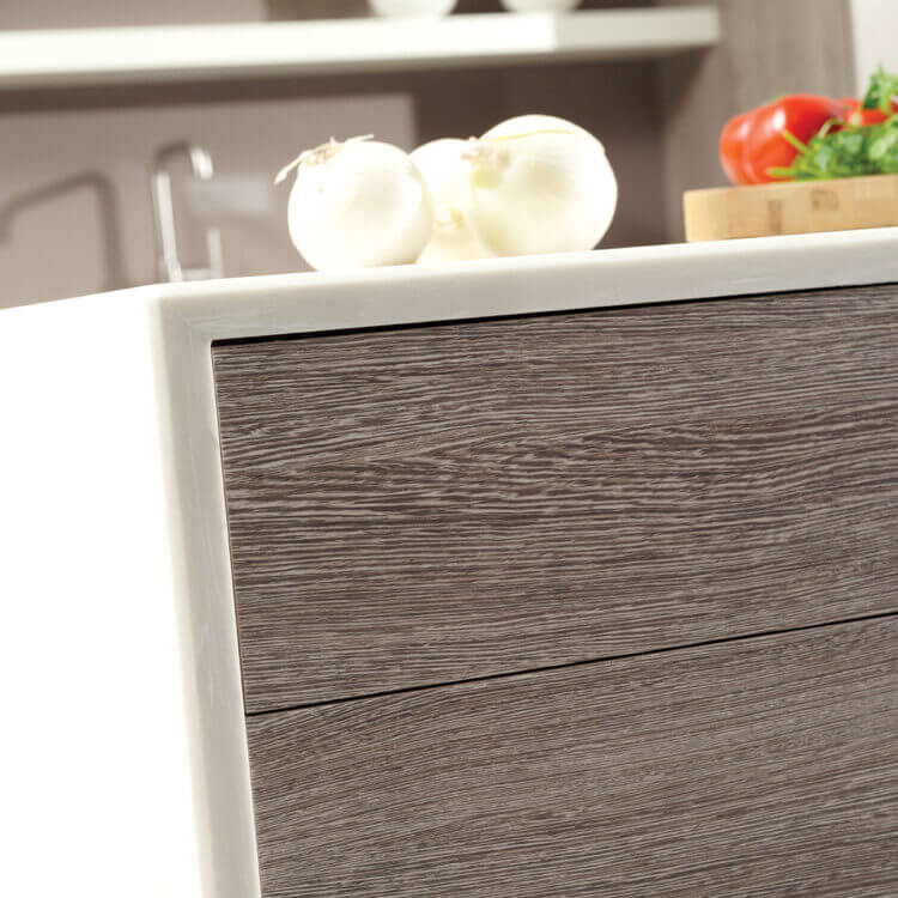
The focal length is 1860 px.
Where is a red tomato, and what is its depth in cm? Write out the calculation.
Position in the image: (774, 127)
Edges: (744, 168), (829, 97)
Size in pixels = √((829 − 744)² + (168 − 97)²) = 111 px
Real size ≈ 7.4 cm
Depth = focal length × real size / size in pixels = 1860 × 7.4 / 111 = 124.0 cm
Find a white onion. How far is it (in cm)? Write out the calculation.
Position in the image: (358, 206)
Edges: (277, 181), (432, 219)
Size in pixels = √((432 − 277)² + (219 − 181)²) = 160 px
Real size ≈ 8.5 cm
Depth = focal length × real size / size in pixels = 1860 × 8.5 / 160 = 98.8 cm
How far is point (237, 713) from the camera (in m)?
0.891
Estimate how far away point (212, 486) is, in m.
0.880
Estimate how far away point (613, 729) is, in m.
0.960
